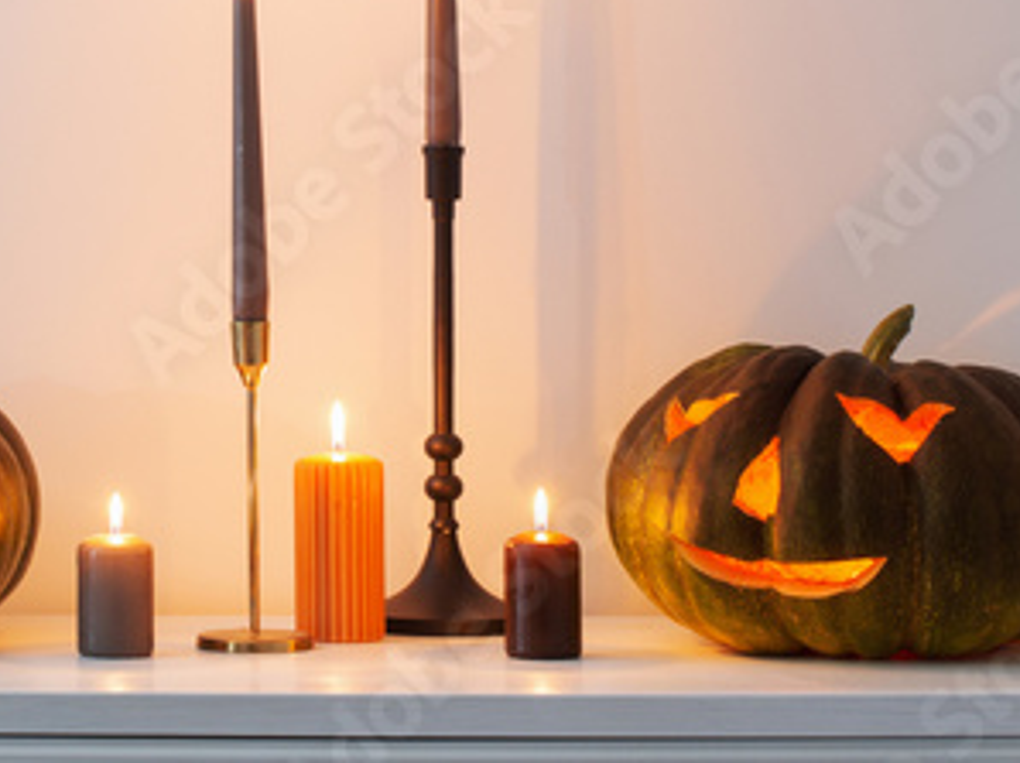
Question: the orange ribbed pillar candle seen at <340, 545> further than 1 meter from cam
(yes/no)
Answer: Yes

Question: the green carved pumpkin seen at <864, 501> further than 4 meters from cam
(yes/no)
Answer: No

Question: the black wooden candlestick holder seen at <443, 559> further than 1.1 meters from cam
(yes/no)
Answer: Yes

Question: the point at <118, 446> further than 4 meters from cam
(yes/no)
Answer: No

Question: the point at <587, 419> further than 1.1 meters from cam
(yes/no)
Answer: Yes

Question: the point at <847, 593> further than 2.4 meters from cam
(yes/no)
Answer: No

